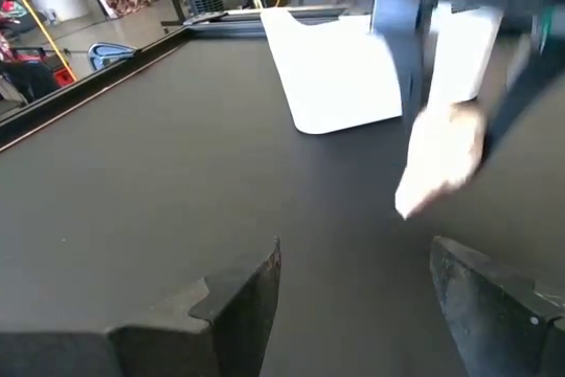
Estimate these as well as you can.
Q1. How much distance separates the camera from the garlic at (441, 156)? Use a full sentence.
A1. By my estimate, the garlic at (441, 156) is 16.2 cm from the camera.

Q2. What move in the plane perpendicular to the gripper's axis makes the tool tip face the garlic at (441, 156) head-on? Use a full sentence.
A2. You point straight at the garlic at (441, 156) after moving 4.5 cm right and 1.6 cm up.

